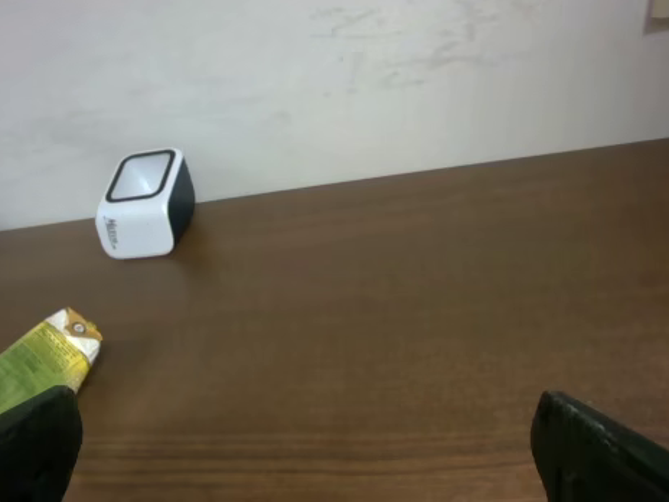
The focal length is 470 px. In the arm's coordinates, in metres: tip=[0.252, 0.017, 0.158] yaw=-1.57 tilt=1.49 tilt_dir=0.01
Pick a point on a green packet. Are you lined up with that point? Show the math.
Green packet: at (46, 359)
Going straight down, the gripper lands: below the picture
Offset right in the picture ≈ -0.216 m
Offset up in the picture ≈ 0.187 m
Picture right, in the arm's axes = (cos(yaw), sin(yaw)) = (cos(-1.57), sin(-1.57)) = (0.001, -1.000)
Picture up, in the arm's axes = (-sin(yaw), cos(yaw)) = (1.000, 0.001)
Move = offset right * picture right + offset up * picture up = -0.216 * (0.001, -1.000) + 0.187 * (1.000, 0.001) = (0.187, 0.216) m
Goal = tip + move = (0.252, 0.017) + (0.187, 0.216) = (0.439, 0.233) m
Distance to move = sqrt(0.187^2 + 0.216^2) = 0.286 m
Lined up (within 0.02 m)? 0.286 >= 0.02, so no
